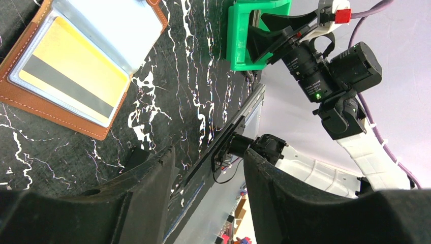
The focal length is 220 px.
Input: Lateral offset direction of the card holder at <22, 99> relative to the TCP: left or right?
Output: Left
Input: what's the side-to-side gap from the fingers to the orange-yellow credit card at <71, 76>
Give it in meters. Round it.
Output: Left by 0.11 m
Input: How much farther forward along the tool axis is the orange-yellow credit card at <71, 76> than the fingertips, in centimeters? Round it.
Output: 6 cm
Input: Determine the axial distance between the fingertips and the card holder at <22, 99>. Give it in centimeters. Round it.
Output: 3 cm
